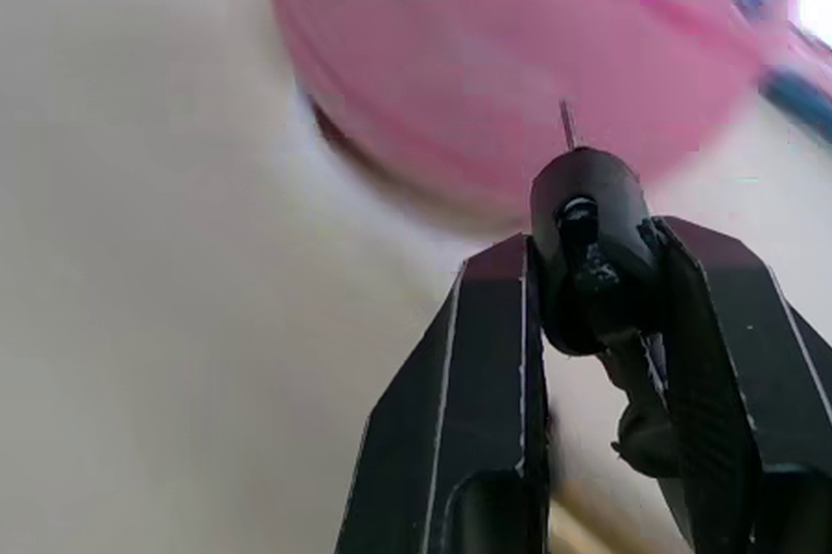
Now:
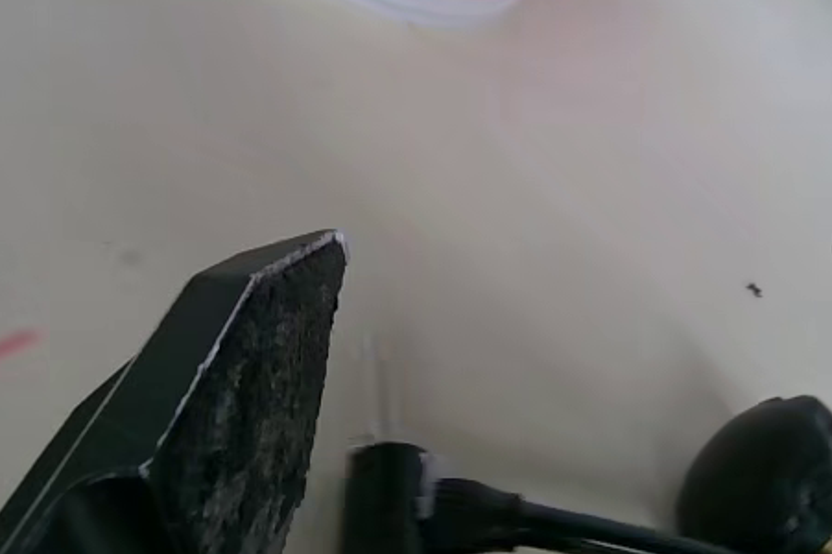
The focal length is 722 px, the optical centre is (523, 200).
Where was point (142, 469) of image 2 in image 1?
on the gripper
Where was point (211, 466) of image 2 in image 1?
on the gripper
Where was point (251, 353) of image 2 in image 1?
on the gripper
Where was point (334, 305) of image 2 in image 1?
on the gripper
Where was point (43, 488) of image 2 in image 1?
on the gripper
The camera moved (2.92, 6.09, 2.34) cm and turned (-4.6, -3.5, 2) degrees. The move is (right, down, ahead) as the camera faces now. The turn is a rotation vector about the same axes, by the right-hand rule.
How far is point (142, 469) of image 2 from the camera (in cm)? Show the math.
Same point in image 1: it moves with the camera, so can't triangulate
Estimated depth ≈ 5.5 cm
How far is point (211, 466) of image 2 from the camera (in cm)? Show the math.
Same point in image 1: it moves with the camera, so can't triangulate
Estimated depth ≈ 6.3 cm
